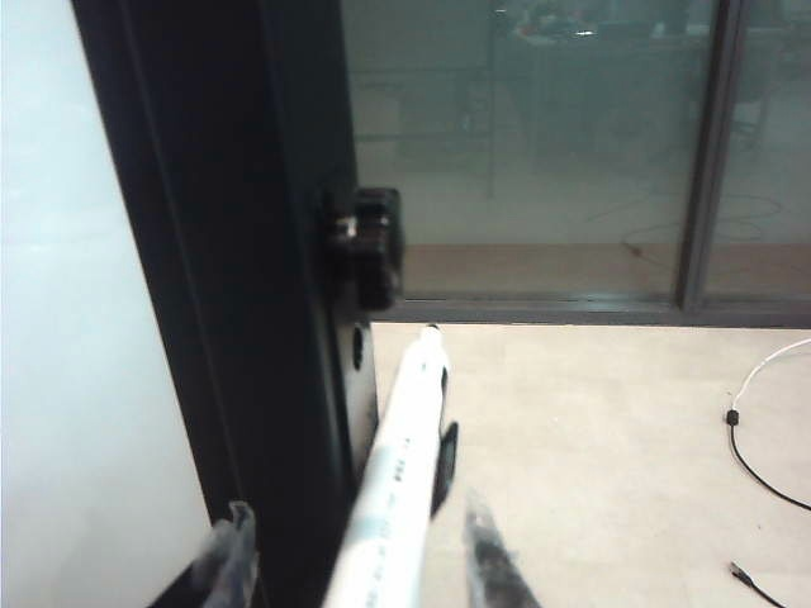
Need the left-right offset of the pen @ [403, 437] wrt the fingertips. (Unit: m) 0.006 meters right.
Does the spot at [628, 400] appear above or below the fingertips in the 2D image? Above.
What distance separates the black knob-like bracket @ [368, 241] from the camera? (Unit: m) About 0.095 meters.
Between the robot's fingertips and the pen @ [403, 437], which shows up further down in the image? The robot's fingertips.
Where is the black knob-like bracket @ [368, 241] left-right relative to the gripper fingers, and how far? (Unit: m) 0.001 meters right.
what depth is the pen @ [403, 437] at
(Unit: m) About 0.123 meters.
